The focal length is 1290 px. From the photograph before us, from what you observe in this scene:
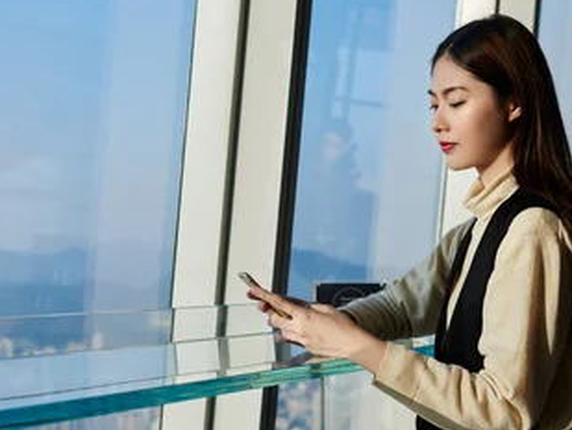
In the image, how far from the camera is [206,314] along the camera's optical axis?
225cm

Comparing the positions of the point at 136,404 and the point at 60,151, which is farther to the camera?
the point at 60,151

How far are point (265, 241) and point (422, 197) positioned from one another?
4.03 feet

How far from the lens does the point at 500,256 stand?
168 cm

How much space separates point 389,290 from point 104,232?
2.07 ft

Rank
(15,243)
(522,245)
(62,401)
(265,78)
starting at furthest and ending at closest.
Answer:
(265,78)
(15,243)
(522,245)
(62,401)

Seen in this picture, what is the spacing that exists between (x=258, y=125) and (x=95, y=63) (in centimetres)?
45

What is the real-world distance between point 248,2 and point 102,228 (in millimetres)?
620

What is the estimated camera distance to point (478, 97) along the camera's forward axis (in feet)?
5.96

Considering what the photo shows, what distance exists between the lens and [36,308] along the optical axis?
91.0 inches

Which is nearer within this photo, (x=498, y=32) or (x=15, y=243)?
(x=498, y=32)

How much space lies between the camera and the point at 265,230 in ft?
8.94

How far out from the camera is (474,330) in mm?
1761

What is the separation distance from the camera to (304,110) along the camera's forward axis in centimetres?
297

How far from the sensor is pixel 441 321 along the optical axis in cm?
193

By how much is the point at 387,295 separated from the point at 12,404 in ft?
3.08

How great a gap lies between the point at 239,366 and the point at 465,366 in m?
0.31

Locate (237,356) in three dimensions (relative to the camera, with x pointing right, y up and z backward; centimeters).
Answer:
(-7, -20, -183)

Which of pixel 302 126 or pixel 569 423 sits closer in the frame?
pixel 569 423

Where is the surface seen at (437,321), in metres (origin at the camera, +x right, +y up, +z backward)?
(0.25, -0.17, -2.11)

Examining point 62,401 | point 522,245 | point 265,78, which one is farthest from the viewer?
point 265,78

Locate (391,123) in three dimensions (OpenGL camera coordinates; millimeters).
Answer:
(289, 251, -3569)

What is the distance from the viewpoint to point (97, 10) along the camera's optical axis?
7.90ft
